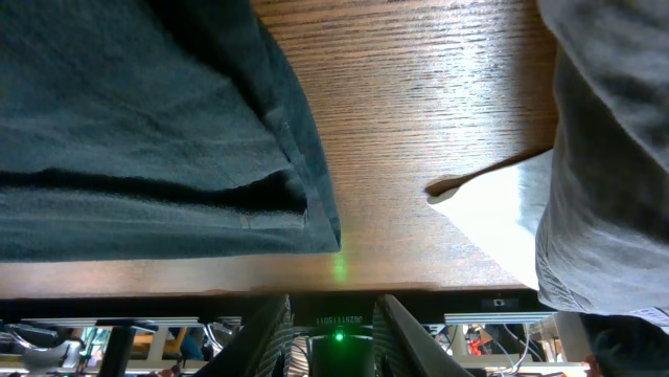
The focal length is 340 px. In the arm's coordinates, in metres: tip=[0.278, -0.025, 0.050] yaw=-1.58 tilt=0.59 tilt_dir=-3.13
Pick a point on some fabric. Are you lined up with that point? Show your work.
Fabric: at (163, 165)
Going straight down, the gripper lands at: (330, 140)
Offset right in the picture: about -0.062 m
Offset up in the picture: about -0.004 m
Picture right, in the arm's axes = (cos(yaw), sin(yaw)) = (cos(-1.58), sin(-1.58)) = (-0.009, -1.000)
Picture up, in the arm's axes = (-sin(yaw), cos(yaw)) = (1.000, -0.009)
Move = offset right * picture right + offset up * picture up = -0.062 * (-0.009, -1.000) + (-0.004) * (1.000, -0.009) = (-0.003, 0.062) m
Goal = tip + move = (0.278, -0.025) + (-0.003, 0.062) = (0.275, 0.037) m
Distance to move = sqrt((-0.003)^2 + 0.062^2) = 0.062 m
Lined up (within 0.02 m)? 0.062 >= 0.02, so no
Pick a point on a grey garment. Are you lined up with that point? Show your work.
Grey garment: at (602, 235)
Going straight down, the gripper lands at: (330, 140)
Offset right in the picture: about 0.065 m
Offset up in the picture: about 0.026 m, ignoring height (the point only appears below the landing spot because of the viewpoint)
Picture right, in the arm's axes = (cos(yaw), sin(yaw)) = (cos(-1.58), sin(-1.58)) = (-0.009, -1.000)
Picture up, in the arm's axes = (-sin(yaw), cos(yaw)) = (1.000, -0.009)
Move = offset right * picture right + offset up * picture up = 0.065 * (-0.009, -1.000) + 0.026 * (1.000, -0.009) = (0.025, -0.065) m
Goal = tip + move = (0.278, -0.025) + (0.025, -0.065) = (0.303, -0.090) m
Distance to move = sqrt(0.025^2 + (-0.065)^2) = 0.070 m
Lined up (within 0.02 m)? 0.070 >= 0.02, so no
